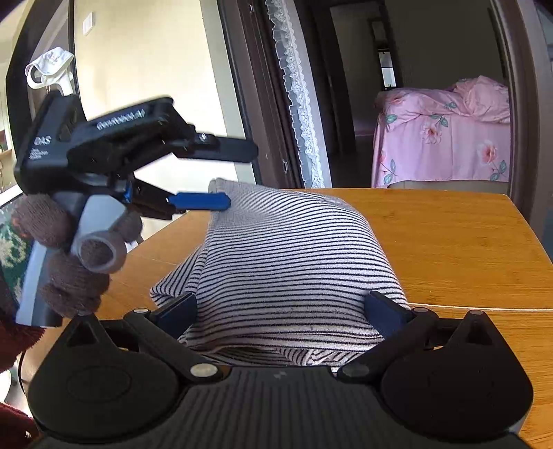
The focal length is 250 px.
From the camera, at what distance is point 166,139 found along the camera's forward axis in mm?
146

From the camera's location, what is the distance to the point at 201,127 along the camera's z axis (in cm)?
64.4

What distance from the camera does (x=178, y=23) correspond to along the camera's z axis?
1.636 ft

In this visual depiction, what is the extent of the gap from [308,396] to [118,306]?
296mm

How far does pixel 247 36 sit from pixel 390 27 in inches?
115.47

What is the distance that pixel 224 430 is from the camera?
0.038m

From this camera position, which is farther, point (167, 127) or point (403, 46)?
point (403, 46)

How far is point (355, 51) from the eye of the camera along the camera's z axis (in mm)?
2966

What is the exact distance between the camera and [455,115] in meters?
0.870

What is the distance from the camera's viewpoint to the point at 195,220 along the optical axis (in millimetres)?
463

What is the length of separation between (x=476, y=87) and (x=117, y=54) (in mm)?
1451

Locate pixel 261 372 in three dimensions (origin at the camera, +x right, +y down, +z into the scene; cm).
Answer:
(-0.5, 3.4, 5.6)

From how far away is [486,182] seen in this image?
3.109 ft

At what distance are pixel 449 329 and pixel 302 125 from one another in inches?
34.84

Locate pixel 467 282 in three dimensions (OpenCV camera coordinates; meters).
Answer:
(0.171, 0.044, 0.188)

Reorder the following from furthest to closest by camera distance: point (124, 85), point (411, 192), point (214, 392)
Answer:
1. point (124, 85)
2. point (411, 192)
3. point (214, 392)

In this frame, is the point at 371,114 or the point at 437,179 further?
the point at 371,114
